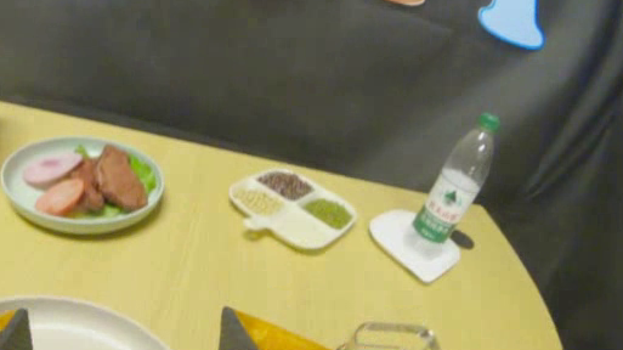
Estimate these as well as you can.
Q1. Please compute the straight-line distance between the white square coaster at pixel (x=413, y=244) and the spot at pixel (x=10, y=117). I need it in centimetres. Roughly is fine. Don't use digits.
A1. seventy-five centimetres

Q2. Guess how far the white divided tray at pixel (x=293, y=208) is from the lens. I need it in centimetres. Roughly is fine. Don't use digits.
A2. fifty-seven centimetres

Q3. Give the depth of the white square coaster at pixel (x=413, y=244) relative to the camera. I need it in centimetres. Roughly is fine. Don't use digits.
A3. fifty-seven centimetres

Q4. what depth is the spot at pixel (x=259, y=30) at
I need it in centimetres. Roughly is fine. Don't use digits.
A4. sixty-six centimetres

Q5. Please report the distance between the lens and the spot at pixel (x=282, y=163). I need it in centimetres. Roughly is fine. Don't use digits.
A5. seventy-five centimetres

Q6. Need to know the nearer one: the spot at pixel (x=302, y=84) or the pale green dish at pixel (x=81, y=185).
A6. the pale green dish at pixel (x=81, y=185)

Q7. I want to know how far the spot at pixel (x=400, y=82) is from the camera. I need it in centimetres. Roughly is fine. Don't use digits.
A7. seventy-four centimetres

